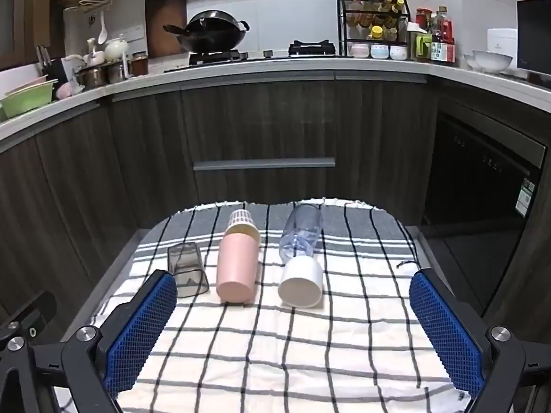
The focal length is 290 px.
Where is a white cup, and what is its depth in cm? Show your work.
Location: (300, 288)
Opposite edges: (281, 276), (322, 286)
Apparent size = √((322 − 281)² + (286 − 276)²) = 42 px
Physical size ≈ 6.2 cm
Distance = focal length × physical size ÷ apparent size = 290 × 6.2 ÷ 42 = 42.8 cm
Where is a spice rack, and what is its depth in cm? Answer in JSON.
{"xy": [349, 33], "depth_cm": 132.6}
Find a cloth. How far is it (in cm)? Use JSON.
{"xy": [341, 388], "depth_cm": 29.9}
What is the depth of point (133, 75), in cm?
136.3
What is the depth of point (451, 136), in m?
0.897
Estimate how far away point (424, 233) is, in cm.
118.8
